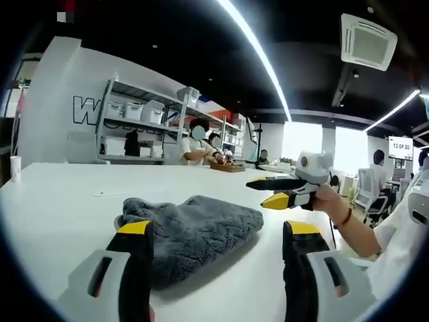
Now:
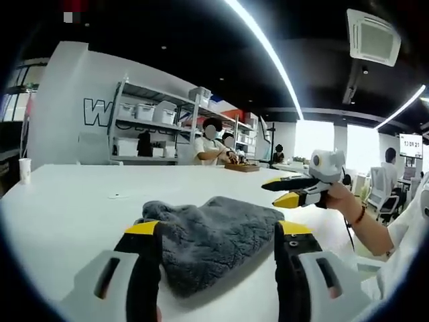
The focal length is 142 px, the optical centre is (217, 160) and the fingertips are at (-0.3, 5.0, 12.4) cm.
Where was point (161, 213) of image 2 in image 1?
[139, 210]
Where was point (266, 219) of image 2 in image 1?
[241, 218]
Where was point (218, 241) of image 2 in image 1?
[190, 237]
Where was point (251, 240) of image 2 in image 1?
[224, 237]
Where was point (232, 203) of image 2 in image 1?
[210, 202]
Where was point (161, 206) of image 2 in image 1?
[139, 203]
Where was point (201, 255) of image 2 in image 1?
[173, 250]
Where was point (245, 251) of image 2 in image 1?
[217, 248]
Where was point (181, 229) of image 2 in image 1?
[158, 225]
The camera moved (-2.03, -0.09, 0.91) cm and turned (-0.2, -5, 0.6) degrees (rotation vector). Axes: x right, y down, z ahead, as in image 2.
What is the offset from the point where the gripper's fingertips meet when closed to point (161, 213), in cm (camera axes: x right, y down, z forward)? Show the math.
In image 1: (139, 210)
Lens distortion: too large to triangulate
Depth ~ 19.4 cm
Right of the camera ~ -8.5 cm
Down from the camera ~ 8.1 cm
From the fingertips = (right, down, depth) - fingertips = (-8.5, 8.1, 19.4) - (-0.3, 5.0, 12.4) = (-8.2, 3.1, 7.0) cm
Between the fingers? no
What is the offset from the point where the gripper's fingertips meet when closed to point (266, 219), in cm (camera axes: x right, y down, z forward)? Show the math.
In image 1: (241, 218)
Lens distortion: too large to triangulate
Depth ~ 22.3 cm
Right of the camera ~ 8.6 cm
Down from the camera ~ 10.3 cm
From the fingertips = (right, down, depth) - fingertips = (8.6, 10.3, 22.3) - (-0.3, 5.0, 12.4) = (8.9, 5.3, 9.9) cm
Between the fingers? no
